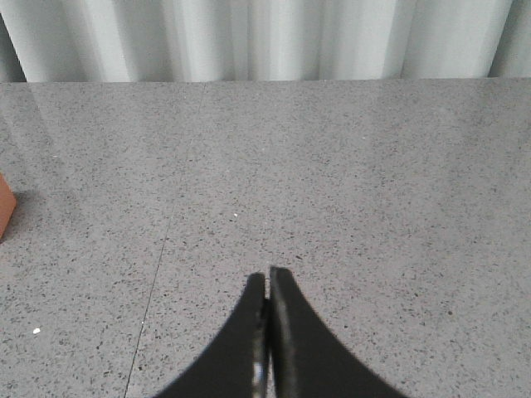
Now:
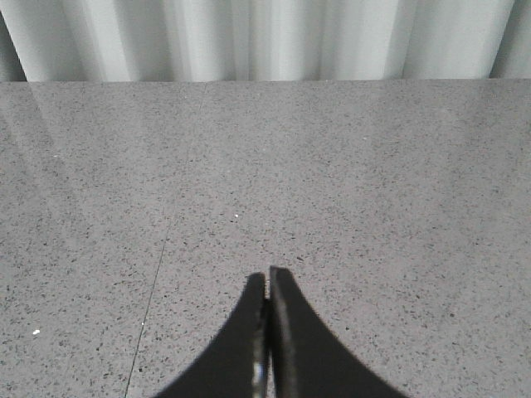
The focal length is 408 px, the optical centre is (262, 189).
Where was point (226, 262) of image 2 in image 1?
[226, 261]
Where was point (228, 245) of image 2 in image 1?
[227, 244]
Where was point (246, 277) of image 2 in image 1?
[246, 276]
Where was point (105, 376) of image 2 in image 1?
[105, 374]
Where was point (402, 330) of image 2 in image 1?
[401, 328]
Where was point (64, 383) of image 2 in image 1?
[64, 381]
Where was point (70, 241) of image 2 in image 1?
[70, 241]
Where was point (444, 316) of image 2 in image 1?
[442, 314]
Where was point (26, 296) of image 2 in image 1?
[27, 295]
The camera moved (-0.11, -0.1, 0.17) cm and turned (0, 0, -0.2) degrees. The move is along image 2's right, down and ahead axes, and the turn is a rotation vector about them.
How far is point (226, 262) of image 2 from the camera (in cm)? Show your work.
Match in image 1: (226, 261)
Lens distortion: small
Without the rotation = (226, 261) rotated by (0, 0, 0.2) degrees = (226, 261)
Disparity in y = 261 - 262 = -1 px, too small to triangulate
Estimated depth ≈ 35.7 cm
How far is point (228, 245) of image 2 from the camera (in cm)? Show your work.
Match in image 1: (227, 244)
Lens distortion: small
Without the rotation = (227, 244) rotated by (0, 0, 0.2) degrees = (227, 244)
Disparity in x = 227 - 228 = -1 px, too small to triangulate
Estimated depth ≈ 37.3 cm
